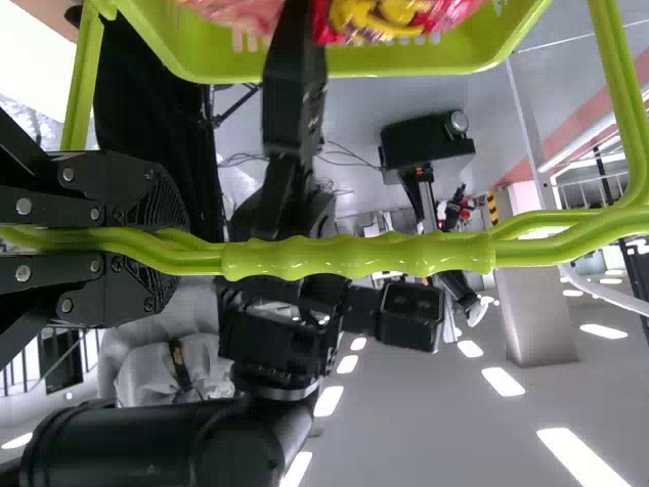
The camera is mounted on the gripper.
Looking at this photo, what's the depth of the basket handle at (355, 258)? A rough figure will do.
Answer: 6in.
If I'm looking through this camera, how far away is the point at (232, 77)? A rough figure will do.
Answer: 15in.
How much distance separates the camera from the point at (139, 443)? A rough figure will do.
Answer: 12in.
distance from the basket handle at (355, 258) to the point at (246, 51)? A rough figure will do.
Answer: 12in.
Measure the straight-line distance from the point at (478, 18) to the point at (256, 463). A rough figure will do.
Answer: 16in.
